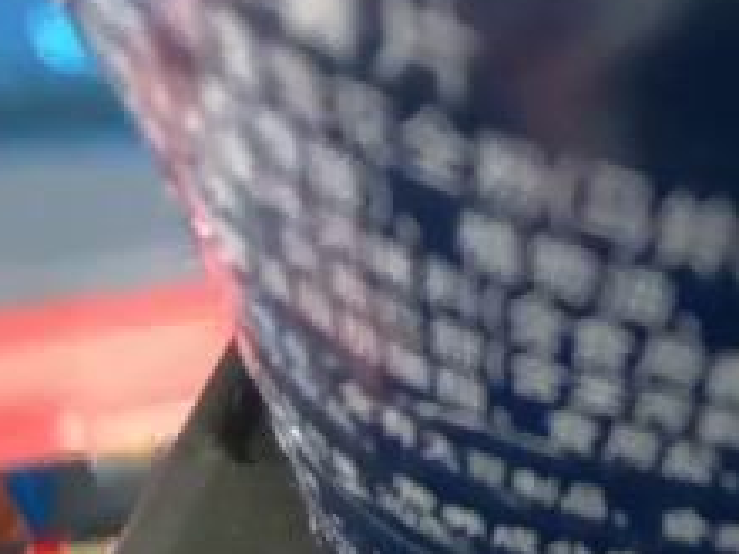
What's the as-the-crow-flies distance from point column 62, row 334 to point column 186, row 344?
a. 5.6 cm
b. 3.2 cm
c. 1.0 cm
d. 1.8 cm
b
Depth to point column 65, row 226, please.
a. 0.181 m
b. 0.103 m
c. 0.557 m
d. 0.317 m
d
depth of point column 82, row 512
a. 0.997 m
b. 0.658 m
b
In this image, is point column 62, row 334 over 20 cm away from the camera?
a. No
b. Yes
b
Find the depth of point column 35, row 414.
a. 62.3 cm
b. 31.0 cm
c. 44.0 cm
b
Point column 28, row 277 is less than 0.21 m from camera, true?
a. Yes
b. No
b
